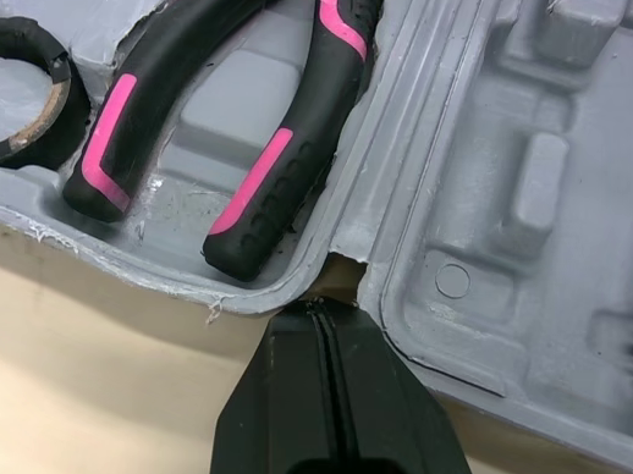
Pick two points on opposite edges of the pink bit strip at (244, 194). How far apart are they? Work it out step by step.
Physical span ≈ 2.7 cm
Endpoints: (217, 234), (288, 130)
Span in the image = √((288 - 217)² + (234 - 130)²) = 126 px
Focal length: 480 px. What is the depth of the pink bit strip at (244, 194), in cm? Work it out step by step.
Depth = focal length × physical span / span in the image = 480 × 2.7 / 126 = 10.3 cm
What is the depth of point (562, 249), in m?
0.104
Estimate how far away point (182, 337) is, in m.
0.104
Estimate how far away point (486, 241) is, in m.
0.103
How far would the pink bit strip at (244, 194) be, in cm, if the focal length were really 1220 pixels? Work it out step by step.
Depth = focal length × physical span / span in the image = 1220 × 2.7 / 126 = 26.1 cm
